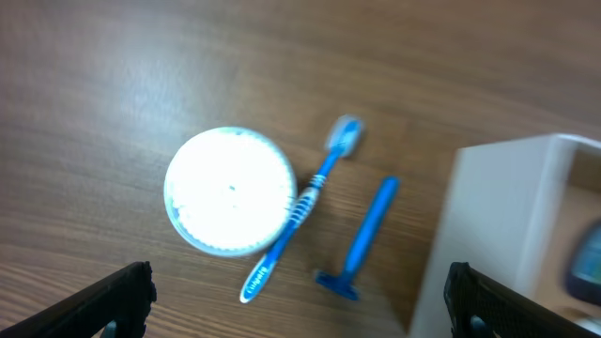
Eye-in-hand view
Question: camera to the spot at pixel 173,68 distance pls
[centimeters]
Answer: 26.5 centimeters

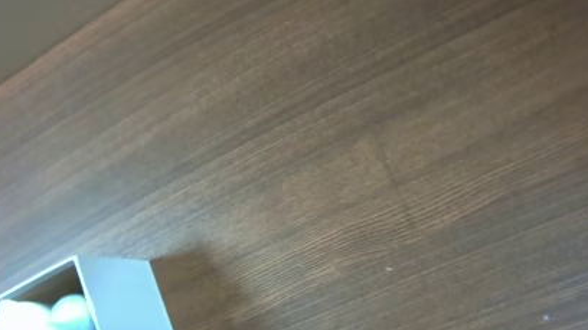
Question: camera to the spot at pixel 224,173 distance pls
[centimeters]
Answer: 45.0 centimeters

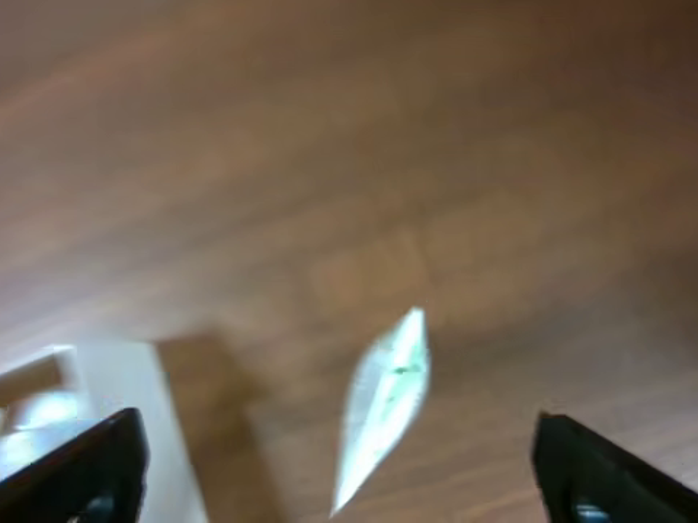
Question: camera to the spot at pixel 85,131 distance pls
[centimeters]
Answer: 44.0 centimeters

